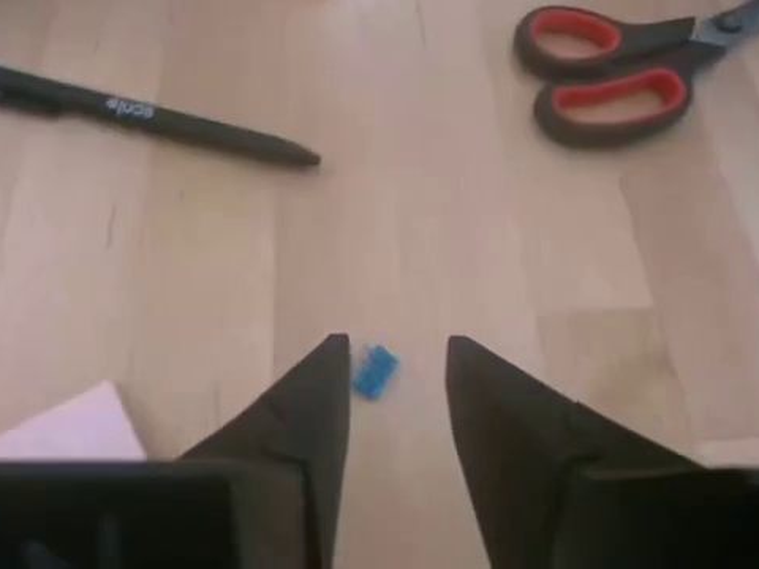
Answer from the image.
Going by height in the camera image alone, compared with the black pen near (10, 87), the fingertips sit lower.
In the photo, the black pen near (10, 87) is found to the left of the gripper.
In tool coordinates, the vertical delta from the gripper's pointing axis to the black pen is 5.8 cm up.
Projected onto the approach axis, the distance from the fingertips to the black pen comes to 11.1 cm.
